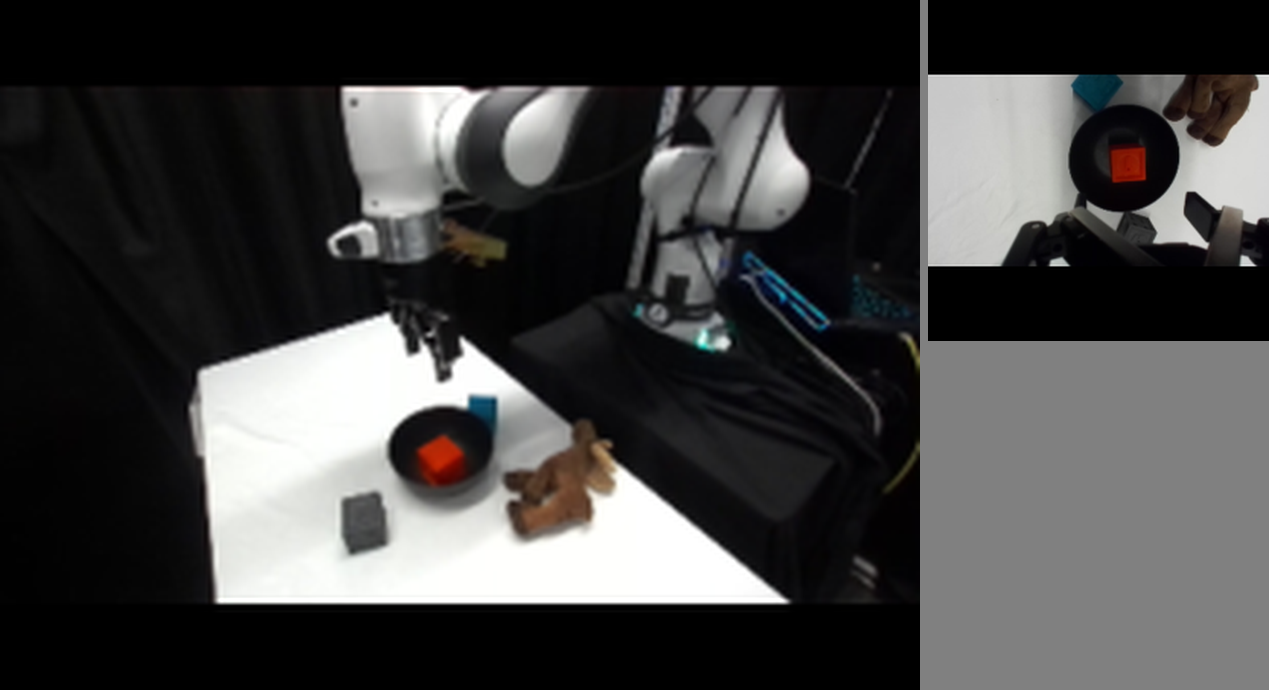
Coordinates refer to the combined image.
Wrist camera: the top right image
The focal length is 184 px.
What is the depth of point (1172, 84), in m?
0.325
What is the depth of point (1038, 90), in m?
0.315
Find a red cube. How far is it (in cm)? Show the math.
Pixel: (1127, 165)
Edges: (1127, 146), (1129, 181)
Apparent span = √((1129 - 1127)² + (181 - 146)²) = 35 px
True span ≈ 5.9 cm
Depth = focal length × true span / apparent span = 184 × 5.9 / 35 = 31.0 cm
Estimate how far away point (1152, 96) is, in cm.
32.9
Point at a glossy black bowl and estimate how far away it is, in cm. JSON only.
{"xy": [1084, 169], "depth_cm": 33.2}
